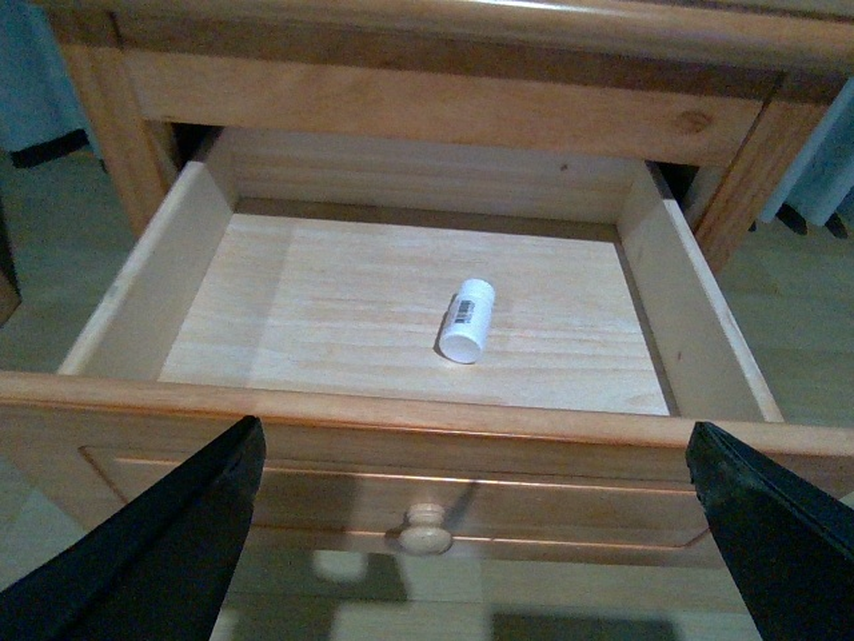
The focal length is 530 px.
The along-axis distance from the fingertips to the bottle at (467, 322) works out to 9 inches.
